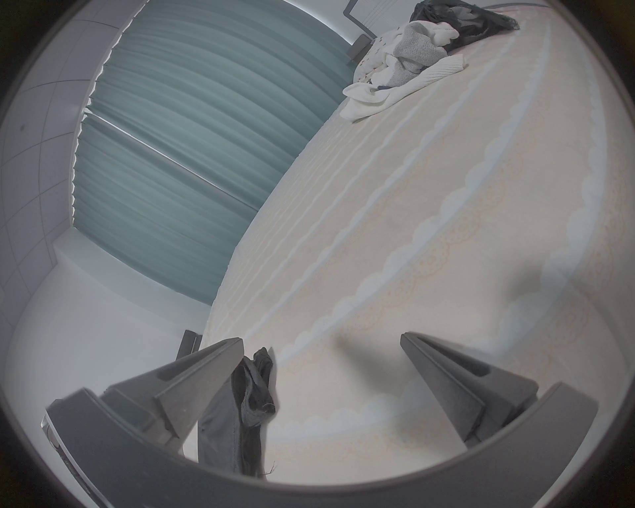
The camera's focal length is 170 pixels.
- z offset the point at column 274, row 142 from the point at column 295, row 381 (cm): 111.2
- the point at column 183, row 187 camera distance (cm): 126.7
- spatial distance the point at column 363, row 117 to the point at column 296, row 142 (cm): 117.9
